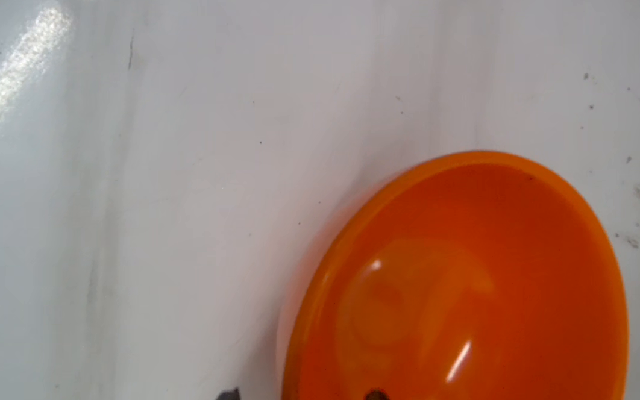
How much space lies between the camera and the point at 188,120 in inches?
5.30

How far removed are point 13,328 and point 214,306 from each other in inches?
2.37

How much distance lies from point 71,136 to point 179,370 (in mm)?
80

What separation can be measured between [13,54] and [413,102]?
140 mm

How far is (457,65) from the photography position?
17.3 cm

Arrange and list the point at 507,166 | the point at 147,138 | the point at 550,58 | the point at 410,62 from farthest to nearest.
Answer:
1. the point at 550,58
2. the point at 410,62
3. the point at 147,138
4. the point at 507,166

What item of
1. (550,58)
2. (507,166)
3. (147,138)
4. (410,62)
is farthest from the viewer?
(550,58)

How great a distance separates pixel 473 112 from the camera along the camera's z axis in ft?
0.58

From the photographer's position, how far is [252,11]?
0.461 ft

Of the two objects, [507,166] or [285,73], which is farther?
[285,73]

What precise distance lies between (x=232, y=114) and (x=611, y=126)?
7.45 inches

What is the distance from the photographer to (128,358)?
132 mm

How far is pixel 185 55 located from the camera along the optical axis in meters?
0.13

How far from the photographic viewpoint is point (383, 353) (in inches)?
5.64

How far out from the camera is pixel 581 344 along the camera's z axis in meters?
0.14

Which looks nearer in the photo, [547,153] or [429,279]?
[429,279]

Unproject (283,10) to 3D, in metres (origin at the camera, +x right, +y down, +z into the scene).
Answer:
(-0.014, -0.064, 0.145)

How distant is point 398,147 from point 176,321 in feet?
0.34

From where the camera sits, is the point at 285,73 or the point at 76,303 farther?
the point at 285,73

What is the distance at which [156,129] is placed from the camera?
0.13m

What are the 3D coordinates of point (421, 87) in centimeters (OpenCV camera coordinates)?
(4.1, -4.3, 16.7)

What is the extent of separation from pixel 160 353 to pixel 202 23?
0.10 metres

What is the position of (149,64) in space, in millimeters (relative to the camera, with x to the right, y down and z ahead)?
(-56, -42, 129)
